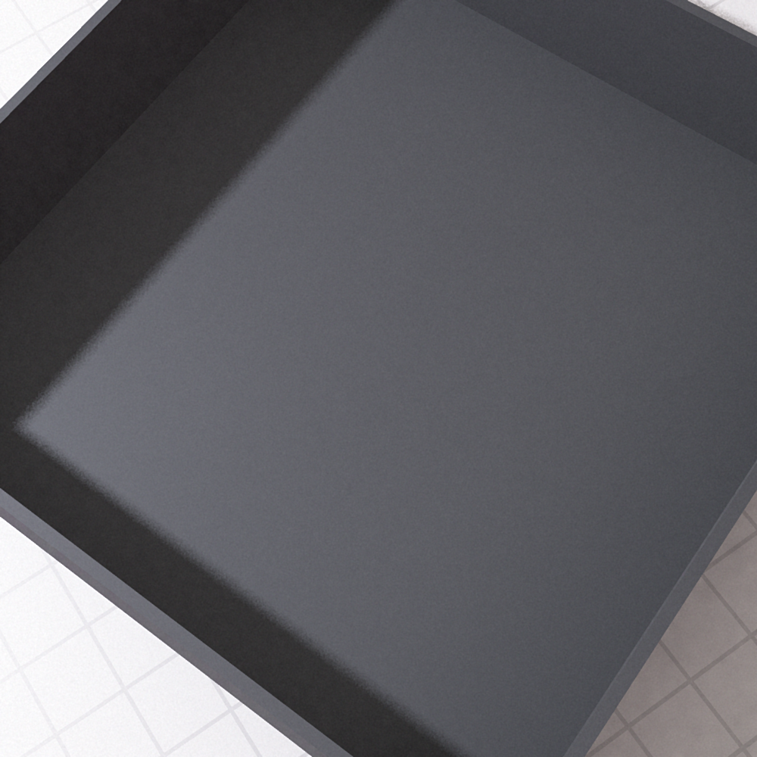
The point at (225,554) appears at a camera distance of 32.9 centimeters.
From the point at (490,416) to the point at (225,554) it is 8.0 centimeters.
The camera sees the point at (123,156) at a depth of 37.9 centimeters.
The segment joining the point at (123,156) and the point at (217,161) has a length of 2.9 centimeters.
